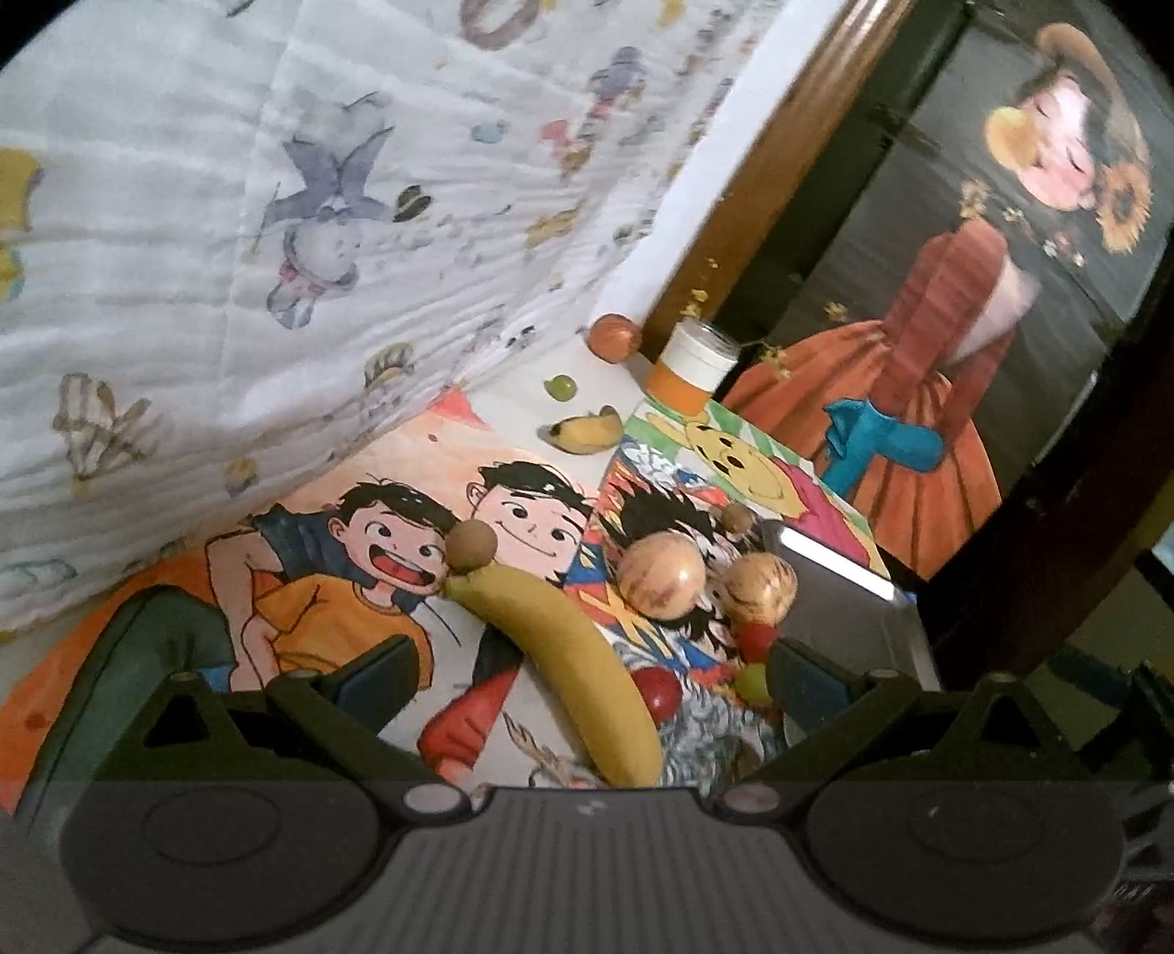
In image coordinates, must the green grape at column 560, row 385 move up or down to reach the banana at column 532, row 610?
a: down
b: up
a
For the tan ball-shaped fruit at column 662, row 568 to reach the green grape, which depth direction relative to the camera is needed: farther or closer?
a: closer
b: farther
b
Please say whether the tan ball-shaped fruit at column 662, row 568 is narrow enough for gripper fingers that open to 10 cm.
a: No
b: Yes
b
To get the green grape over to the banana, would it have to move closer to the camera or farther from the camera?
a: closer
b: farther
a
